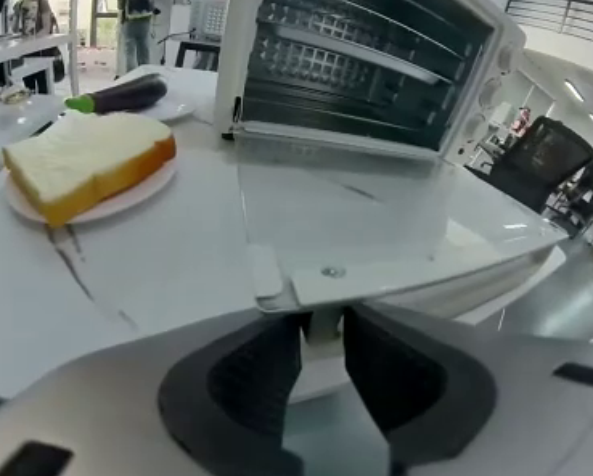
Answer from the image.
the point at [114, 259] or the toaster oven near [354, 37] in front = point at [114, 259]
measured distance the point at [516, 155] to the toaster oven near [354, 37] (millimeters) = 1395
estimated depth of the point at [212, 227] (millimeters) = 170
